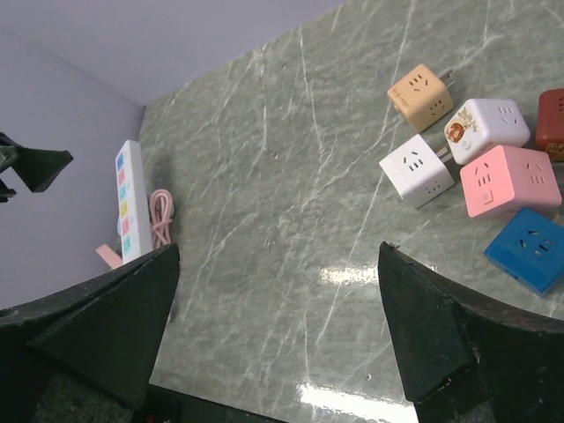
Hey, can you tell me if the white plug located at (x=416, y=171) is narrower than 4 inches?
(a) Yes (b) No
a
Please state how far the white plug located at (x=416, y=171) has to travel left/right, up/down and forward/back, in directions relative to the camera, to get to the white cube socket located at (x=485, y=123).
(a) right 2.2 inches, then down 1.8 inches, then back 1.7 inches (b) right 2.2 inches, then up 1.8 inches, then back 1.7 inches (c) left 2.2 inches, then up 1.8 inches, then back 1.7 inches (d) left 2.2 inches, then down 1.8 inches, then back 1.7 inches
b
